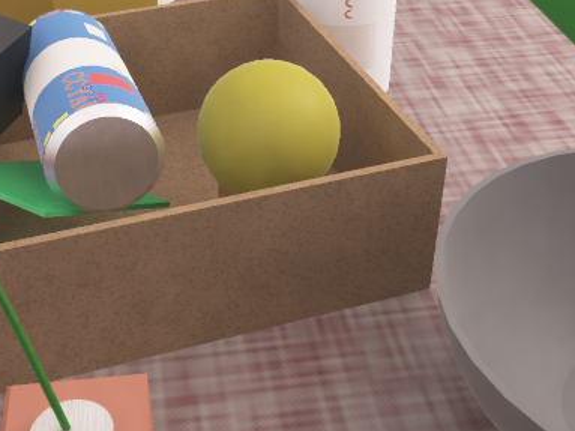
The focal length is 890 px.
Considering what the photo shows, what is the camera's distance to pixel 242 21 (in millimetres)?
533

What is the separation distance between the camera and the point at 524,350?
38.5 centimetres

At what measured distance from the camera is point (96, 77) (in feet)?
1.269

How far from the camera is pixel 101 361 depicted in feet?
1.254

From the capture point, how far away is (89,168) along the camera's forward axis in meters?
0.372

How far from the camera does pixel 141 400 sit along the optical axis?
0.312m

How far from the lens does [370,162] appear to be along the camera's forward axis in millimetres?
455

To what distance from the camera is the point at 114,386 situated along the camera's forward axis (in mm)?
317

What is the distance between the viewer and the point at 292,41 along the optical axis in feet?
1.728
